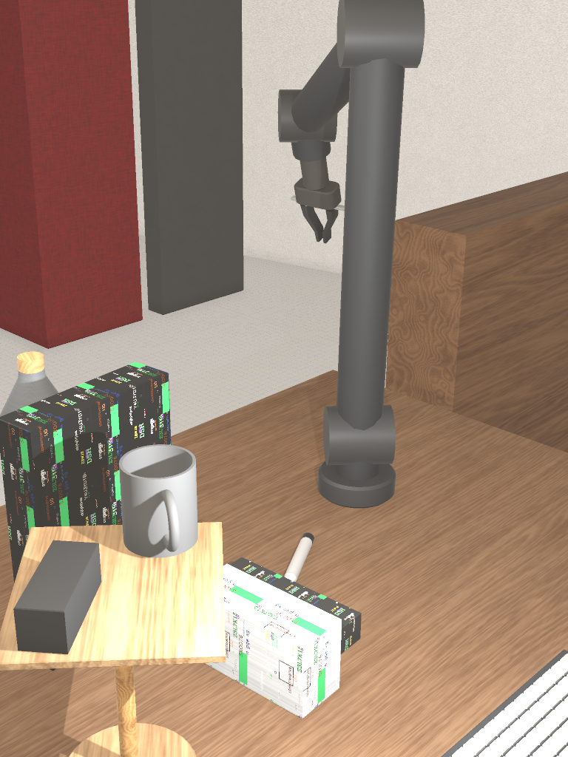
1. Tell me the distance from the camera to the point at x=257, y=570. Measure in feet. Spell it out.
four feet
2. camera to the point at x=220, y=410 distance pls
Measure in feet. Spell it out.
eleven feet
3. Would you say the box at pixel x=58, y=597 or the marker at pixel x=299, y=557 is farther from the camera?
the marker
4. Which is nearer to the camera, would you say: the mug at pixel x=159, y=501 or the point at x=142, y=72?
the mug at pixel x=159, y=501
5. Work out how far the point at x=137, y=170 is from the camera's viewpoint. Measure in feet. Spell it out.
seventeen feet
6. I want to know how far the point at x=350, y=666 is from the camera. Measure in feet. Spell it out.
four feet
